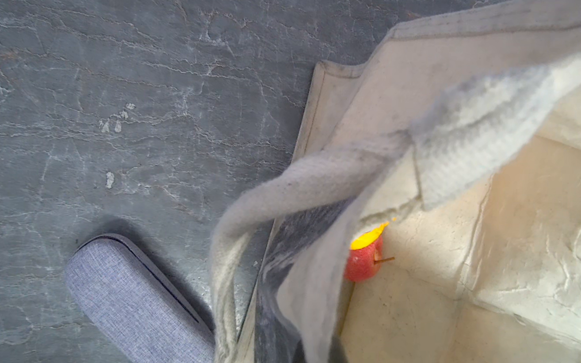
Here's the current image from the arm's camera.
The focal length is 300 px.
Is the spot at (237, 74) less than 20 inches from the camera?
yep
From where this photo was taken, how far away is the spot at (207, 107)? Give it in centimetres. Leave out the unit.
31.1
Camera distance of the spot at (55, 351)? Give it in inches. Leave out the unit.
11.7
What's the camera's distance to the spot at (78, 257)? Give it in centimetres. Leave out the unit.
27.3
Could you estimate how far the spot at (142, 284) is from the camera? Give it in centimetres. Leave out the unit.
27.6
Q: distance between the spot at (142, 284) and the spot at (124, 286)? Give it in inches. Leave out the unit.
0.6
